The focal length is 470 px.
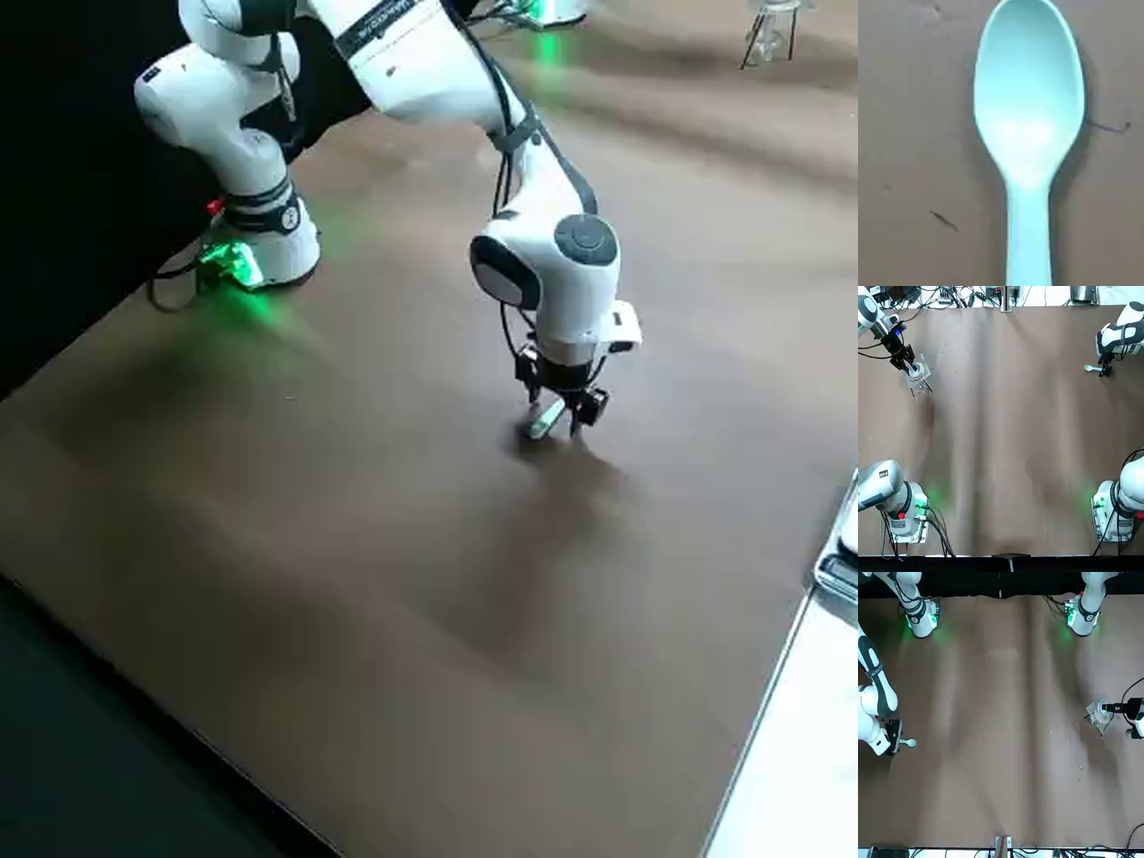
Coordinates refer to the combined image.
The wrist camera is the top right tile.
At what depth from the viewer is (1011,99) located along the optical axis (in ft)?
0.46

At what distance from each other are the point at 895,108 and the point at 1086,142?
0.204 ft

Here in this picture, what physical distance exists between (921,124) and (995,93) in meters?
0.03

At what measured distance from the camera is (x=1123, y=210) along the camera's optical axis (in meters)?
0.14

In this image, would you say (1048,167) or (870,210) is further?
(870,210)

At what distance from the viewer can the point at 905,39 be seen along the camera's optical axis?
0.15m

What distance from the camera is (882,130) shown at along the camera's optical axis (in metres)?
0.16

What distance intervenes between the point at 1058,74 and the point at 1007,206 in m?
0.04

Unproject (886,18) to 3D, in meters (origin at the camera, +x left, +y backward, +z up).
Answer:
(0.036, -0.155, 0.040)

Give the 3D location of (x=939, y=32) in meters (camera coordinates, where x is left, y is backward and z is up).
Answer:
(0.019, -0.152, 0.035)

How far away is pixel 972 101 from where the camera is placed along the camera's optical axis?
15.1cm

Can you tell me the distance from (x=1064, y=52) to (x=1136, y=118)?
30 millimetres

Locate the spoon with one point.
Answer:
(1027, 131)

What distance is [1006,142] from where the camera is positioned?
5.55 inches

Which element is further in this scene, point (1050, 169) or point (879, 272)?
point (879, 272)

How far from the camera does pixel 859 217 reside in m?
0.16

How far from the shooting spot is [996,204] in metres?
0.15
